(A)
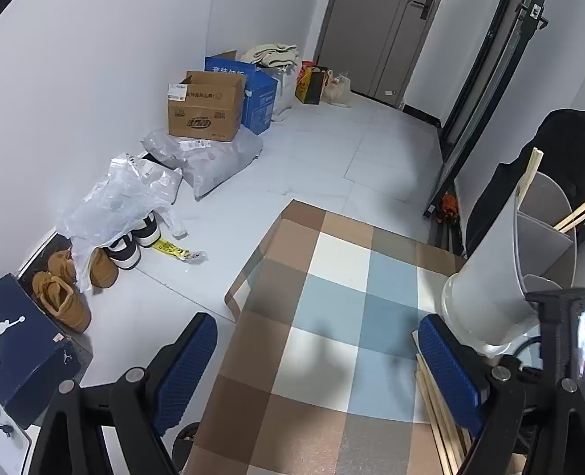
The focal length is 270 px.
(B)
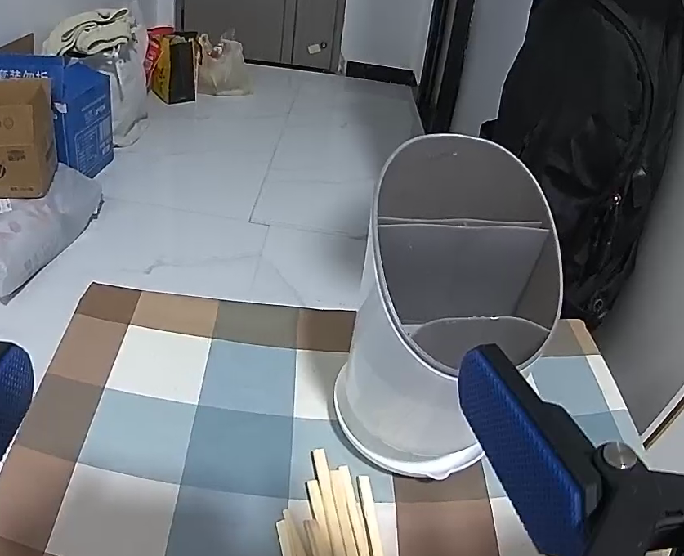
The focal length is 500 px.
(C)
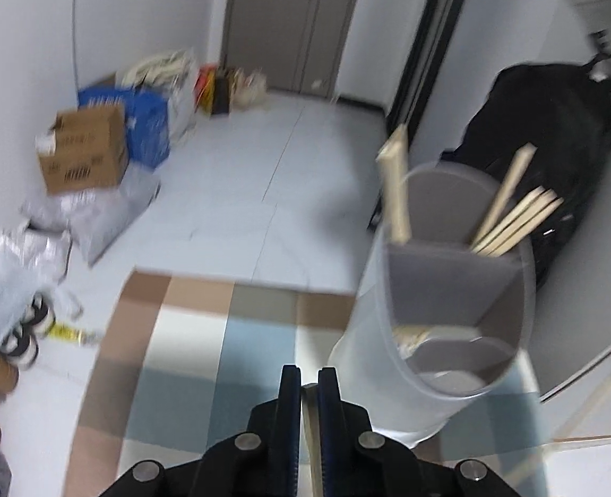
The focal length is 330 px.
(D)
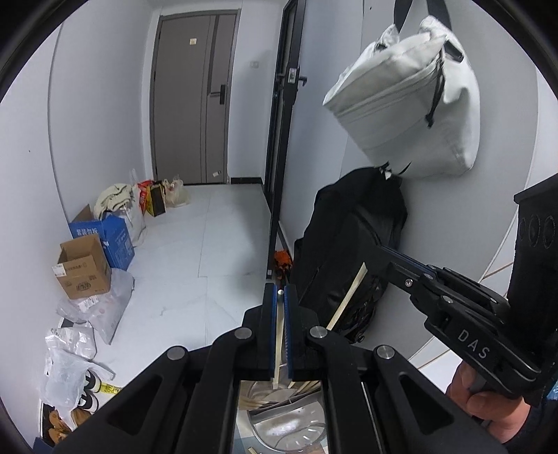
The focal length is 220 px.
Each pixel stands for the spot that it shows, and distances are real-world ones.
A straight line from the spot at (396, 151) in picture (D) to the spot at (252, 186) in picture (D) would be 213.2 cm long.
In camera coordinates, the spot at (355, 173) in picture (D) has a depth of 41.9 cm.
